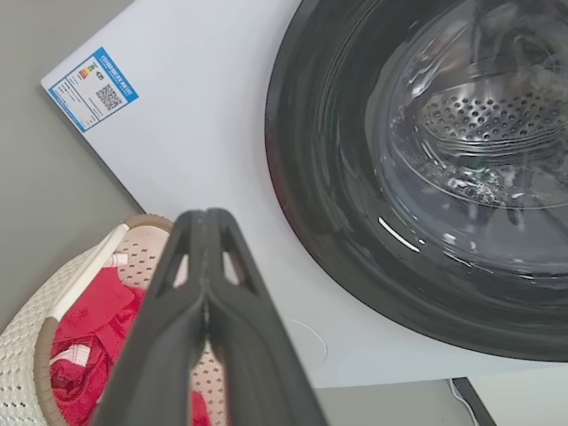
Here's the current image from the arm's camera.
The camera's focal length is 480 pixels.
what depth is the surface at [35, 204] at The camera is 0.503 metres from the surface at [35, 204].
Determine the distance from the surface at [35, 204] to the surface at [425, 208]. Around 0.426 metres, point to point.
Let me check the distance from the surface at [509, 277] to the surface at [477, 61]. Roughly 0.236 metres in a straight line.
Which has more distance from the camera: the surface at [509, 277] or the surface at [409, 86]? The surface at [509, 277], it's more distant.
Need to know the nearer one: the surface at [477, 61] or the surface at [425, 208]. That would be the surface at [477, 61].
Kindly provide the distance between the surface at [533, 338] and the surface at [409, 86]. The distance is about 0.308 metres.
